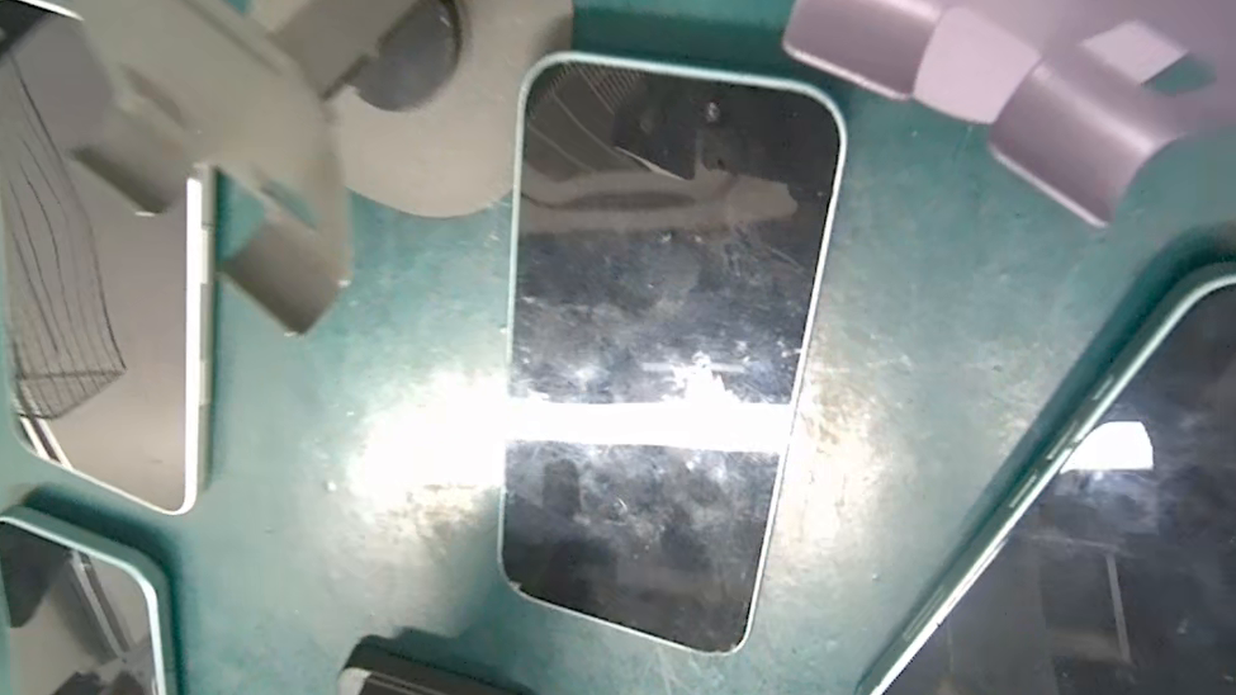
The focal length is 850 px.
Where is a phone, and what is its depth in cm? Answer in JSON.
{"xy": [677, 173], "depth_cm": 20.2}
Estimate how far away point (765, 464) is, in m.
0.22
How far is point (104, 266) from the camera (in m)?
0.27
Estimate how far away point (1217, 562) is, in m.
0.19
